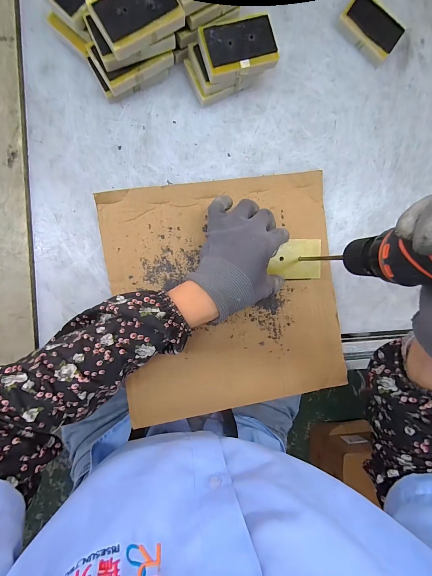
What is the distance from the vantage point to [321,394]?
1.181 m

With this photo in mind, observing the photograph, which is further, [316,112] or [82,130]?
[316,112]

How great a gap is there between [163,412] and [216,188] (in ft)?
0.946

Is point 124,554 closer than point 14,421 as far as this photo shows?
Yes

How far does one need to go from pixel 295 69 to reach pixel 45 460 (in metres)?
0.514

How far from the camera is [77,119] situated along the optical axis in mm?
329

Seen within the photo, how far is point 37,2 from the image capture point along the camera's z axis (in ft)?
1.036

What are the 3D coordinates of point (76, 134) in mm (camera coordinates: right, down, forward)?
(-168, -185, 329)

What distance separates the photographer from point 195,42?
0.312 meters

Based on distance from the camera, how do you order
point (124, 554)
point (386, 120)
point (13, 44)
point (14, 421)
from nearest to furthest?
point (124, 554), point (14, 421), point (13, 44), point (386, 120)

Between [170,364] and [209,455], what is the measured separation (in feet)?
0.400

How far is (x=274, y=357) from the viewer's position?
1.203 feet

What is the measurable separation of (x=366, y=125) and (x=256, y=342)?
33.4cm

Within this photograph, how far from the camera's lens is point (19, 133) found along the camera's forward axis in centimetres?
32.1

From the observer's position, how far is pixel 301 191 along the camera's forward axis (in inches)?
14.39

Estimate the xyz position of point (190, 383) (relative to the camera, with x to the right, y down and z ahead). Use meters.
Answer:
(-0.032, 0.122, 0.349)

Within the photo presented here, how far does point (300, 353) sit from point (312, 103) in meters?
0.336

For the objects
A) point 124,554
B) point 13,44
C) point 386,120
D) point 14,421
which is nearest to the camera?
point 124,554

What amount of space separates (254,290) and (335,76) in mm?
323

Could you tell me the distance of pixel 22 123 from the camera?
32.2 centimetres

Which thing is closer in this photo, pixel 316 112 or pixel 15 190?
pixel 15 190

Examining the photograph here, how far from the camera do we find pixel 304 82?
364mm

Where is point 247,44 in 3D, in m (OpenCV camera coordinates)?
(0.034, -0.263, 0.297)
